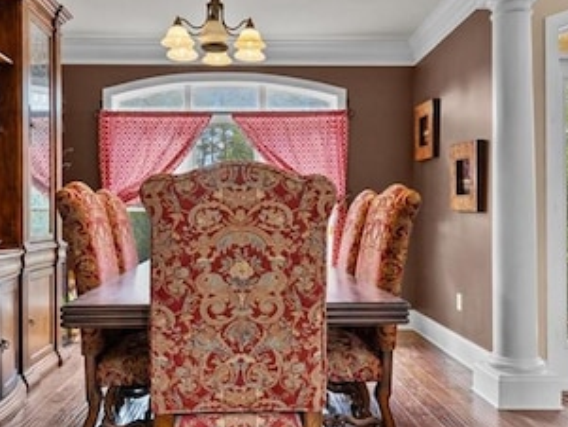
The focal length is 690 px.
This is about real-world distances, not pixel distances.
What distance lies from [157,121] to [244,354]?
449 centimetres

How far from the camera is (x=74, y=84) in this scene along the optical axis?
617 centimetres

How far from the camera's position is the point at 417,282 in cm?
614

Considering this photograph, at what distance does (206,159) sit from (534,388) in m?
3.59

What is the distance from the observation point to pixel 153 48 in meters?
6.12

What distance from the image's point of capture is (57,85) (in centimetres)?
481

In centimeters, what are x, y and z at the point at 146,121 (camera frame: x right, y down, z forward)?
(-124, -82, 616)

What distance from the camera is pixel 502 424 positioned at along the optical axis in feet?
11.4

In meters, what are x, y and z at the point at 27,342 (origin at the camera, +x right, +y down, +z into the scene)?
(-1.52, 0.76, 4.02)

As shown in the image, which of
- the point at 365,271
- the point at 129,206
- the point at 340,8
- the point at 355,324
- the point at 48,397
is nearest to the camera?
the point at 355,324

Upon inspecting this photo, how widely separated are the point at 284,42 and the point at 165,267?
4.59 meters

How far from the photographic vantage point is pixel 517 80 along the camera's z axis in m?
3.87

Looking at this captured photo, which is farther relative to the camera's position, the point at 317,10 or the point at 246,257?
the point at 317,10

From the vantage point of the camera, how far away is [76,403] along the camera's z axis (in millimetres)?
3786

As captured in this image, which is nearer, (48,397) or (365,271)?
(365,271)

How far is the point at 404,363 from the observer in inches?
191

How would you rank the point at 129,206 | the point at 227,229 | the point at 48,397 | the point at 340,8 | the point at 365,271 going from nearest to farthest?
the point at 227,229, the point at 365,271, the point at 48,397, the point at 340,8, the point at 129,206

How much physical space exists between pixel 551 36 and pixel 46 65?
324 centimetres

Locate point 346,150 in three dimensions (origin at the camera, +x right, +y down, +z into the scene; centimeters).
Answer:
(56, -57, 626)

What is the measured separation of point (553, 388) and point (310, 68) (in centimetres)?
363

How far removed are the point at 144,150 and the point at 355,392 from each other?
3.58m

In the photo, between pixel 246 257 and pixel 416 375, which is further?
pixel 416 375

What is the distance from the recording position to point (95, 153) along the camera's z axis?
20.3 feet
